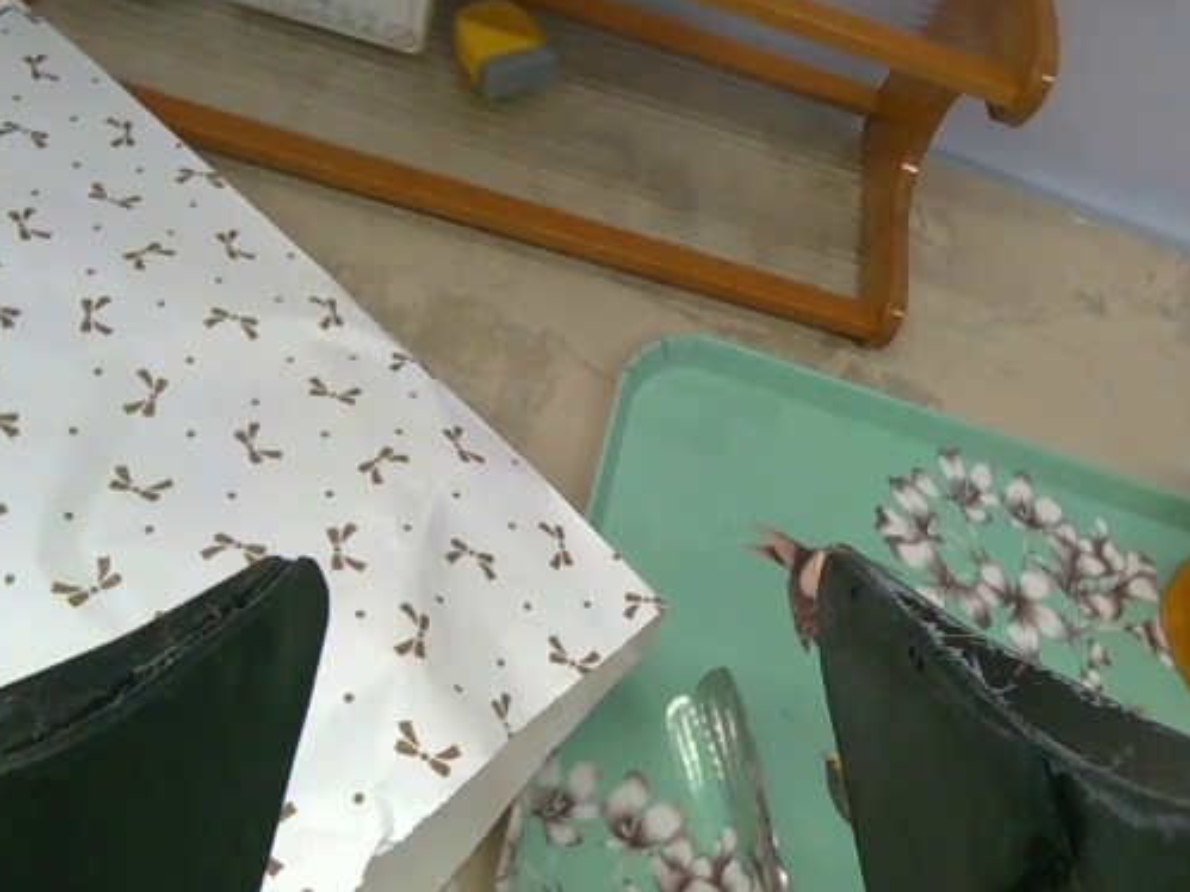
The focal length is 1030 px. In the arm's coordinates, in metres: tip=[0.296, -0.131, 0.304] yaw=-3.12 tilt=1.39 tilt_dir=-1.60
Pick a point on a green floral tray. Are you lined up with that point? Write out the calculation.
Green floral tray: at (769, 463)
Where the gripper would land if it went straight down: (447, 769)
Gap right in the picture ~ 0.162 m
Gap up in the picture ~ 0.186 m
Picture right, in the arm's axes = (cos(yaw), sin(yaw)) = (cos(-3.12), sin(-3.12)) = (-1.000, -0.022)
Picture up, in the arm's axes = (-sin(yaw), cos(yaw)) = (0.022, -1.000)
Move = gap right * picture right + gap up * picture up = 0.162 * (-1.000, -0.022) + 0.186 * (0.022, -1.000) = (-0.158, -0.190) m
Goal = tip + move = (0.296, -0.131) + (-0.158, -0.190) = (0.138, -0.321) m
Length of the move = sqrt((-0.158)**2 + (-0.190)**2) = 0.247 m
Lined up (within 0.02 m)? 0.247 >= 0.02, so no
